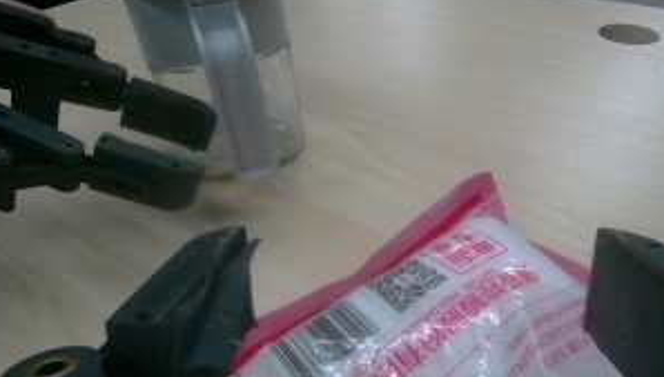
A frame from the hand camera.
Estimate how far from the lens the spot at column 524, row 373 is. I'd estimate 12.3 cm.
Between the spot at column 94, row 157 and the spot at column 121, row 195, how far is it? Roughly 2.0 cm in a straight line.
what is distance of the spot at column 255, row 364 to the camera Around 15.0 cm.
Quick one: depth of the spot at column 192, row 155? Looks like 28.0 cm.
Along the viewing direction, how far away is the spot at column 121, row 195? 20.5 cm, roughly.
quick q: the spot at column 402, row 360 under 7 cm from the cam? no
